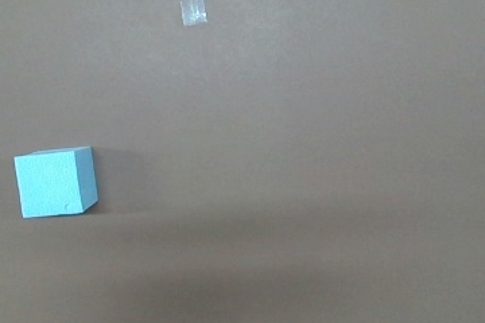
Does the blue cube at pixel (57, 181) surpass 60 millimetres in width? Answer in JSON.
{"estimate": true}

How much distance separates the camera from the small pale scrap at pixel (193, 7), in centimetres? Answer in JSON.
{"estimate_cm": 52.5}

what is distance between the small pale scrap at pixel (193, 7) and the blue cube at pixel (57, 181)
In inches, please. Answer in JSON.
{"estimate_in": 8.6}

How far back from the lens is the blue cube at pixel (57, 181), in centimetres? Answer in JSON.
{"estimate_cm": 49.9}

